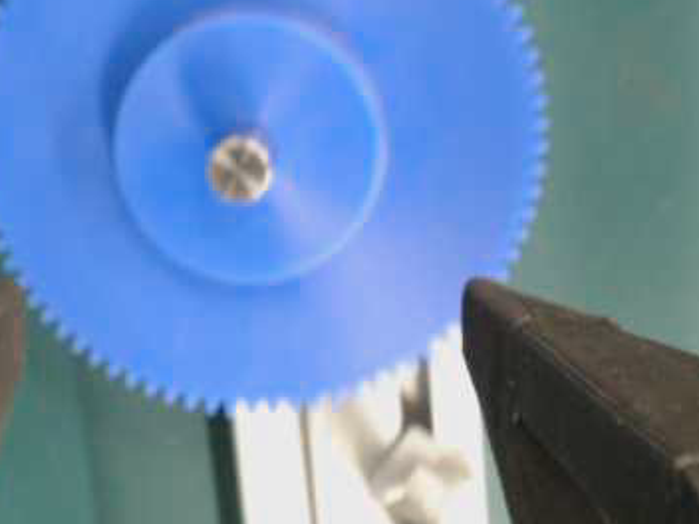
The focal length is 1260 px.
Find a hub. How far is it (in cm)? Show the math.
Pixel: (243, 167)
Endpoints: (117, 114), (383, 180)
Size in the image = sqrt((383 - 117)^2 + (180 - 114)^2) = 274 px
Real size ≈ 5.6 cm
Distance = focal length * real size / size in the image = 1260 * 5.6 / 274 = 25.8 cm
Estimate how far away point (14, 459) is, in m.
0.347
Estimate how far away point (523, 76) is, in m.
0.259
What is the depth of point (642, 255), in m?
0.322
